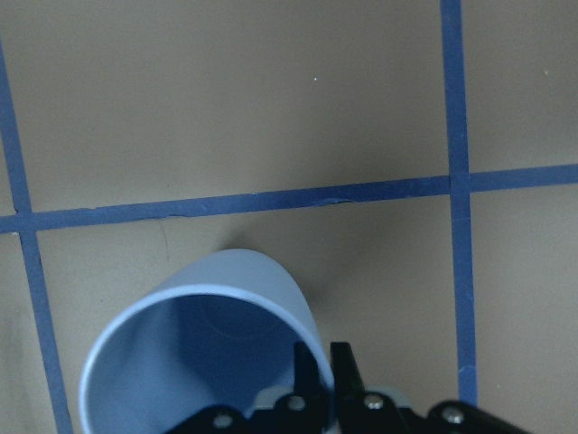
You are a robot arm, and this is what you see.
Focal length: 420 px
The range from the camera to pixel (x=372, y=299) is 22.7 centimeters.
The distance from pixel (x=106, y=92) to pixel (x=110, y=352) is 13.5 centimeters.
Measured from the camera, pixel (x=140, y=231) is 22.8 centimeters away.
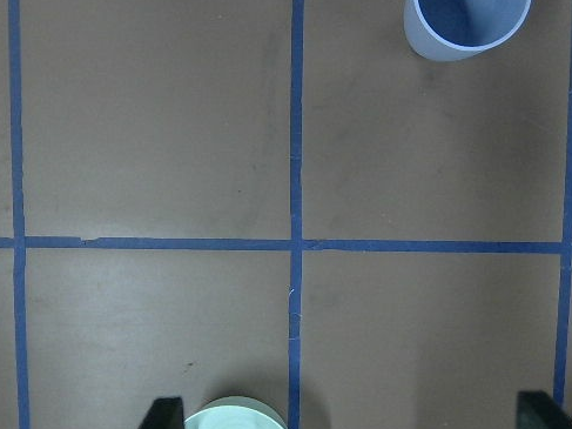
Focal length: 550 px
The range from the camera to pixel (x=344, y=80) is 46.4 centimeters.
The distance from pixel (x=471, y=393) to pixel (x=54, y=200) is 40.9 centimeters.
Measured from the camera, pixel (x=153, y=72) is 47.0 centimeters away.
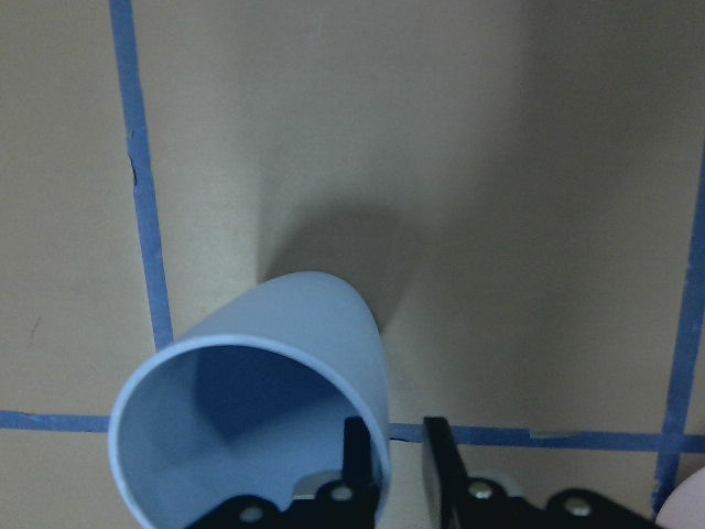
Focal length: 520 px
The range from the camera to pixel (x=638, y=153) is 21.9 centimeters.
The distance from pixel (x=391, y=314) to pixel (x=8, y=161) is 20.1 centimeters.
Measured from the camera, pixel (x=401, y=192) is 23.4 centimeters away.
